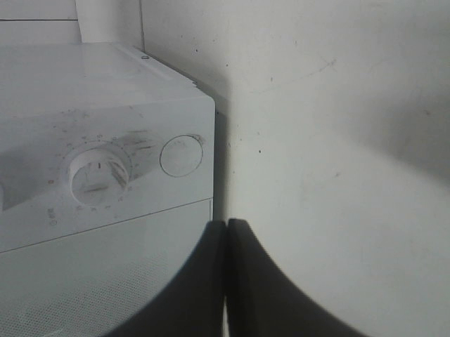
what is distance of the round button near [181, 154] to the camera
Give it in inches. It's 10.7 in away.
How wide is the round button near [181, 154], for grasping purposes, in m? 0.034 m or so.
